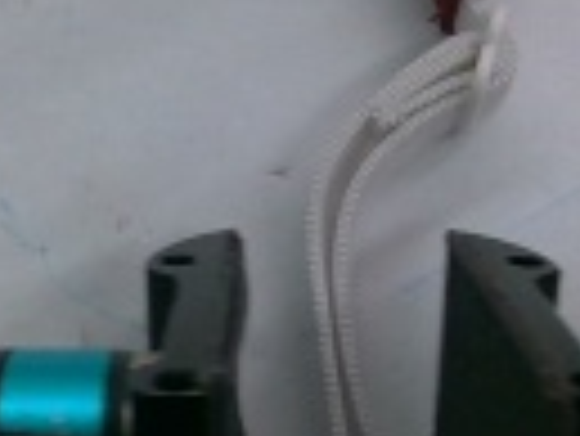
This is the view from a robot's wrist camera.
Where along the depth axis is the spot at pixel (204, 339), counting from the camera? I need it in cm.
Around 7.7 cm.
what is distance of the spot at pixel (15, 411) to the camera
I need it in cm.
Around 7.6 cm.
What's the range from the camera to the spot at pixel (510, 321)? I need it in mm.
Around 79 mm.
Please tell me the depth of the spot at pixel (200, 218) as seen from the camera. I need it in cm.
Around 11.6 cm.
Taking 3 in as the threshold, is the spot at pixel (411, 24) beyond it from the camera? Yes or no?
Yes.
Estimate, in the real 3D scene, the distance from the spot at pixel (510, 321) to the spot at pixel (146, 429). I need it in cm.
Around 3.0 cm.
